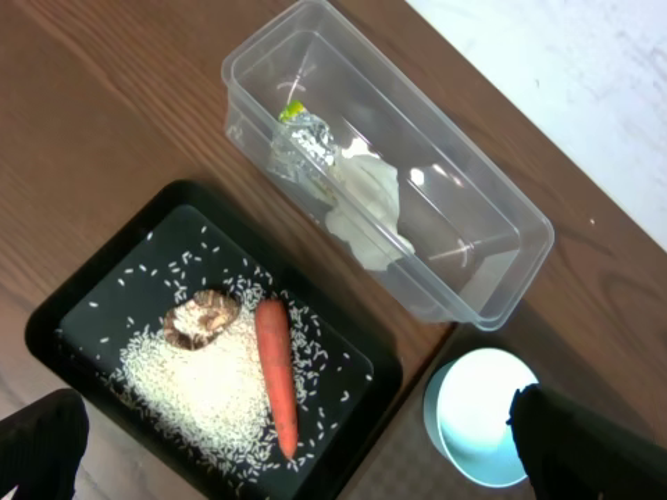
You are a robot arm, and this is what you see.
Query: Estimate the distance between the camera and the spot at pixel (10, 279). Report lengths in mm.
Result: It's about 351 millimetres away.
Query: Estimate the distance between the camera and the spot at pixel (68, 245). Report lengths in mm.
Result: It's about 372 millimetres away.
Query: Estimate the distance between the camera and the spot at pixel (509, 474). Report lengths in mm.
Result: It's about 427 millimetres away.
